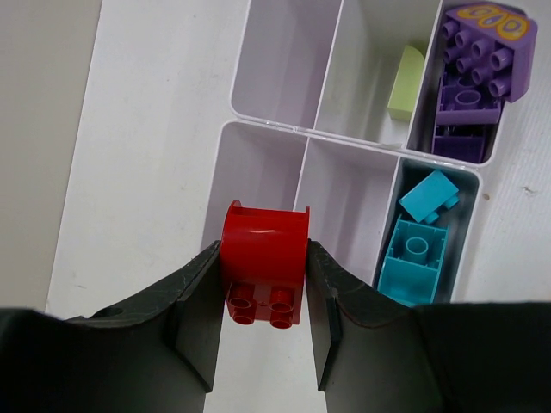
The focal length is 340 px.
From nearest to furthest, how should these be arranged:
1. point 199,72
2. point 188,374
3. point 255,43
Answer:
1. point 188,374
2. point 255,43
3. point 199,72

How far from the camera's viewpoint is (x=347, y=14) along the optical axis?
0.198m

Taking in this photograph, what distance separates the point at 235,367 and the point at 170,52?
14.19 inches

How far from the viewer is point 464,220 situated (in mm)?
209

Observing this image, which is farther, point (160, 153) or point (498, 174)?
point (160, 153)

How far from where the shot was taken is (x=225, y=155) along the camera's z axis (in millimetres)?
206

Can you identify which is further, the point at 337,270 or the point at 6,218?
the point at 6,218

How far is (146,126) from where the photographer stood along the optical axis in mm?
405

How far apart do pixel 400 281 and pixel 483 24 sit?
0.149 metres

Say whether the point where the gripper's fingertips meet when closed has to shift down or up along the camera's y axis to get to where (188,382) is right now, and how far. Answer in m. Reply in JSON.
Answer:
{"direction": "down", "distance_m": 0.027}

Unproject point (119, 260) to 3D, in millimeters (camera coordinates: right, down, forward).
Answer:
(-200, 62, 423)

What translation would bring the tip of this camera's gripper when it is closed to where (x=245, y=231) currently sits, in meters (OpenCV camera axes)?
(-0.006, -0.009, -0.021)

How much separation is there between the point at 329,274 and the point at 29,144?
0.452 meters

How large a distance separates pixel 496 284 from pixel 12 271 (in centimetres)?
53.7

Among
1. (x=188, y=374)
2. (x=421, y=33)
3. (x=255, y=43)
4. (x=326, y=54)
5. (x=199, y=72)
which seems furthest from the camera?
(x=199, y=72)

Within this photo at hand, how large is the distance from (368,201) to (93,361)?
0.269 m

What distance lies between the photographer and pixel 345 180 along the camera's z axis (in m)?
0.291

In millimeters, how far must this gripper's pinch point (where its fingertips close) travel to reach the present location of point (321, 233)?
118

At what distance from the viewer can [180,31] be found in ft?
1.261

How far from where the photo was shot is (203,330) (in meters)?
0.100

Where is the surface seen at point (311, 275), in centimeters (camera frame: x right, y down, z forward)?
(1.1, 2.2, 11.7)

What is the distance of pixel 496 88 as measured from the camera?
181 mm

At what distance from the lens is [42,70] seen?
15.64 inches

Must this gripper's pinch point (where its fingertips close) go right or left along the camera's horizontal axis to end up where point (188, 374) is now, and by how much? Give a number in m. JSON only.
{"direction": "left", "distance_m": 0.017}

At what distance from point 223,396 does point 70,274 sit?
275 millimetres

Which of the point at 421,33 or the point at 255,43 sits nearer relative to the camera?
the point at 255,43

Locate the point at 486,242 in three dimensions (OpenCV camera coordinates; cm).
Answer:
(16.1, 2.4, 25.7)
